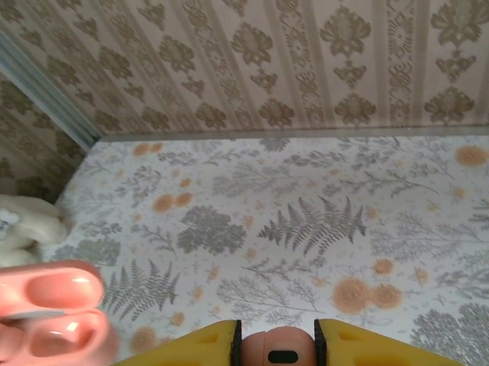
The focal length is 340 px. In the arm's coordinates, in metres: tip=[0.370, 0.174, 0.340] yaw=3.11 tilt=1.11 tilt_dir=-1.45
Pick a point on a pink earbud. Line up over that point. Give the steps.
Pink earbud: pixel (278, 356)
Spot straight below the gripper: (278, 336)
Offset right in the image ≈ 0.001 m
Offset up in the image ≈ -0.007 m
Image right, in the arm's axes = (cos(yaw), sin(yaw)) = (cos(3.11), sin(3.11)) = (-1.000, 0.032)
Image up, in the arm's axes = (-sin(yaw), cos(yaw)) = (-0.032, -1.000)
Move = offset right · image right + offset up · image up = 0.001 · (-1.000, 0.032) + (-0.007) · (-0.032, -1.000) = (-0.001, 0.007) m
New position = tip + move = (0.370, 0.174) + (-0.001, 0.007) = (0.369, 0.181) m
Length of the move = √((-0.001)² + 0.007²) = 0.007 m
Already lined up (within 0.02 m)? 0.007 < 0.02, so yes
